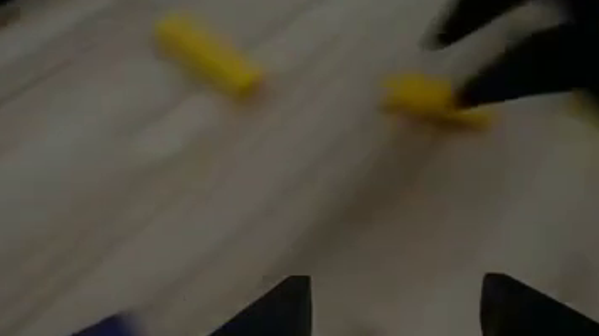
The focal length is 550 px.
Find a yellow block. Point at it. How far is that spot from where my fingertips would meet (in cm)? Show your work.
Where the fingertips would meet: pixel (397, 301), depth ≈ 11.0 cm
Yellow block: pixel (192, 44), depth ≈ 35.2 cm
Ahead = object depth − fingertip depth = 35.2 − 11.0 = 24.2 cm
Right of the fingertips ≈ -11.0 cm
Down from the fingertips ≈ -12.4 cm
Straight-line distance = √(ahead² + right² + down²) = √(24.2² + (-11.0)² + (-12.4)²) = 29.3 cm
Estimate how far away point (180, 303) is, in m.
0.277
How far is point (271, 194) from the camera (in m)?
0.324
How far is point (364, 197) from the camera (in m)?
0.339
